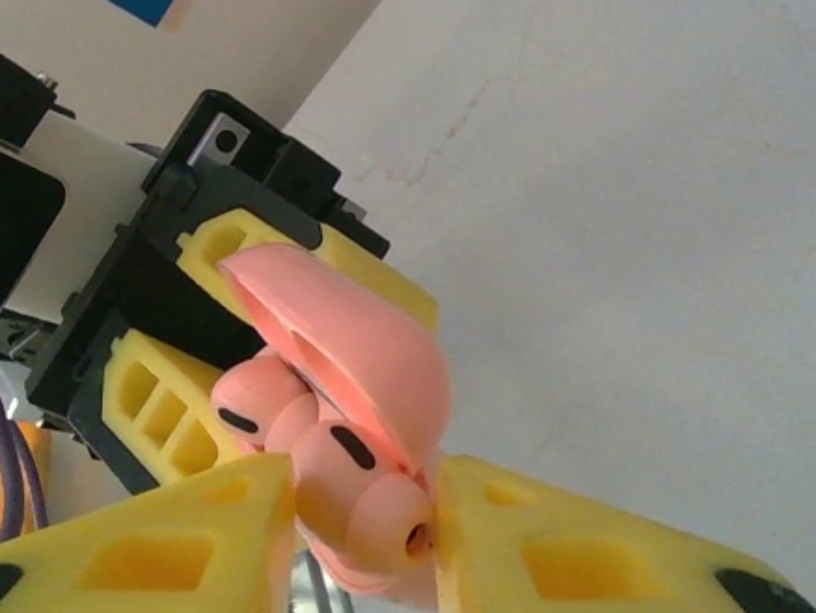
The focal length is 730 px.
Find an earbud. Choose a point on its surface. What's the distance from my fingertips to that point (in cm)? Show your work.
Where the fingertips would meet: at (366, 487), depth ≈ 9.4 cm
Earbud: at (362, 504), depth ≈ 9.5 cm
Ahead = object depth - fingertip depth = 9.5 - 9.4 = 0.1 cm
Right of the fingertips ≈ -0.1 cm
Down from the fingertips ≈ 0.3 cm
Total distance = sqrt(ahead^2 + right^2 + down^2) = sqrt(0.1^2 + (-0.1)^2 + 0.3^2) = 0.3 cm
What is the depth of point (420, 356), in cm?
9.5
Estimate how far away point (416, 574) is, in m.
0.099
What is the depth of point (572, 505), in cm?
7.5
